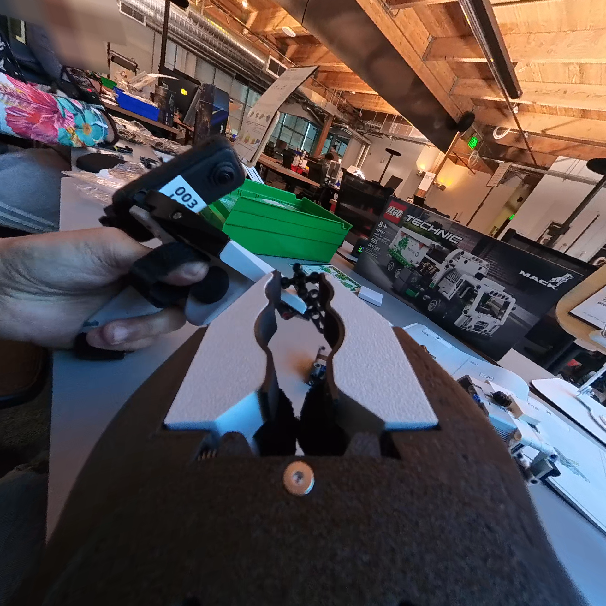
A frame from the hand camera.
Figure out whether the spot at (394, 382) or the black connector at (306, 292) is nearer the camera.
spot at (394, 382)
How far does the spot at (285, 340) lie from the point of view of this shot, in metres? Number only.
0.302
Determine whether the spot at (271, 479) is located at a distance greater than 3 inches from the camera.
no
